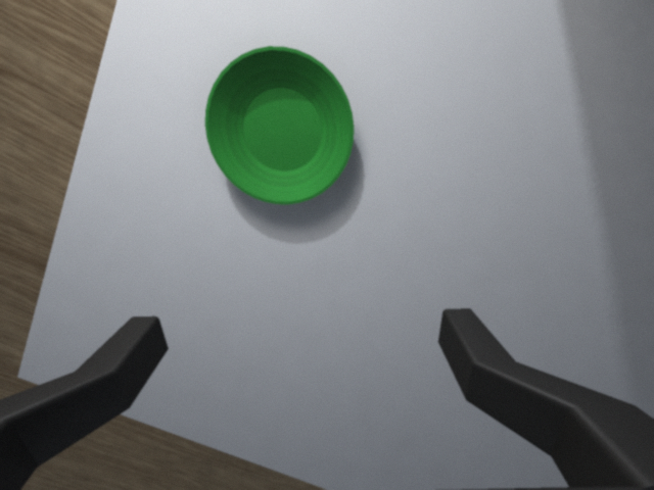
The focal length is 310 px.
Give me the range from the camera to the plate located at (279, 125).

12 in

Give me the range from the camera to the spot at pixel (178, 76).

12 in

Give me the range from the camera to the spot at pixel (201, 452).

60 in

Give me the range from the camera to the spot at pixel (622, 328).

17 in

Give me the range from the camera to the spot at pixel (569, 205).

14 in

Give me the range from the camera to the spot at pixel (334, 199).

14 in

